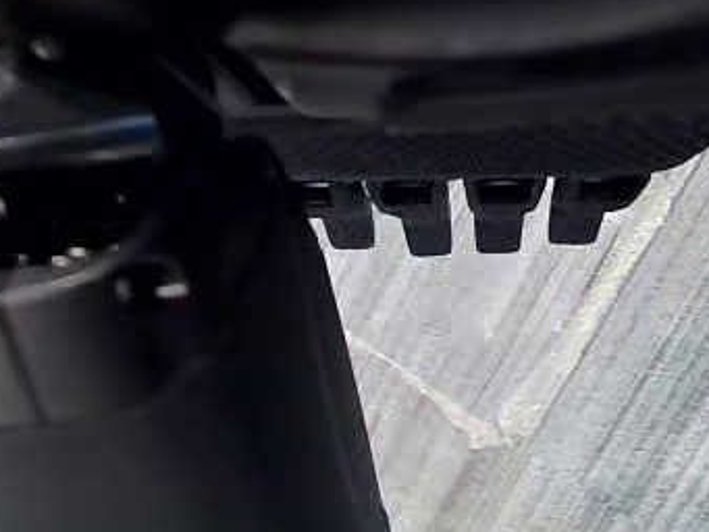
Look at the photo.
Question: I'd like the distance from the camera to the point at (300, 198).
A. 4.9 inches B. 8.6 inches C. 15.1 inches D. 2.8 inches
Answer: D. 2.8 inches

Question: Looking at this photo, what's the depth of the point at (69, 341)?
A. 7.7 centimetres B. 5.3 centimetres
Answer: B. 5.3 centimetres

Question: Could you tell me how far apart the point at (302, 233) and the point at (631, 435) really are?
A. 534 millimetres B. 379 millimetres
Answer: A. 534 millimetres

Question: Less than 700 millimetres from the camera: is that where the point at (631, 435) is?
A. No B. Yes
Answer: B. Yes

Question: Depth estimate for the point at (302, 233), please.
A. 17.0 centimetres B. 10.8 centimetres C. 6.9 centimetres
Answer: C. 6.9 centimetres

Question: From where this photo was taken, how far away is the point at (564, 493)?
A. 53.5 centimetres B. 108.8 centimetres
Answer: A. 53.5 centimetres

